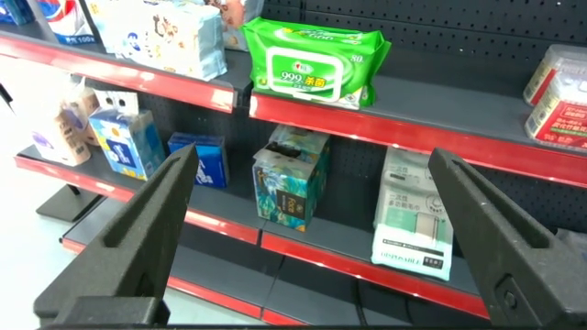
1. where is the green wipes pack relative to the camera? answer as x, y, z in inches, using x right, y down, z forward.
(1.3, -5.9, 16.6)
